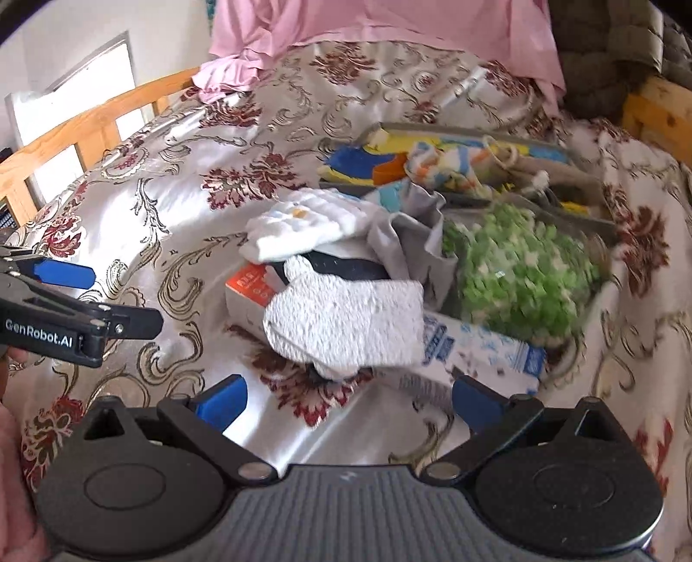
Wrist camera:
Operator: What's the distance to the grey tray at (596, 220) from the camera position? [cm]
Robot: about 25.8 centimetres
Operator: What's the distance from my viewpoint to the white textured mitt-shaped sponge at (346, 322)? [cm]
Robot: about 19.5 centimetres
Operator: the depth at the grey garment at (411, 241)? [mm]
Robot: about 238 millimetres
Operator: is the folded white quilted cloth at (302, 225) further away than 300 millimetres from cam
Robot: no
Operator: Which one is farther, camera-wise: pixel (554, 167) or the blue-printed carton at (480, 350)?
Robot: pixel (554, 167)
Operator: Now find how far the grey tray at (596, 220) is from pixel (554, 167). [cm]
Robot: about 7.3 centimetres
